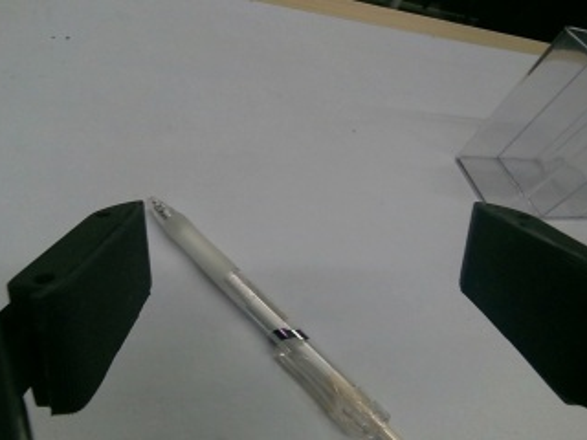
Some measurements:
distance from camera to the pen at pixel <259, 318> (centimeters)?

about 16.9 centimeters

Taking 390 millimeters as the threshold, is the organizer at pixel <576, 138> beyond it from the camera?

nope

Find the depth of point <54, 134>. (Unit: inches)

about 7.9 inches

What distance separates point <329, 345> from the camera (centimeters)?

about 17.9 centimeters

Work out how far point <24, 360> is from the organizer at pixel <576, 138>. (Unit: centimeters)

about 27.9 centimeters

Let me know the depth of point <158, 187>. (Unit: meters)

about 0.201 meters

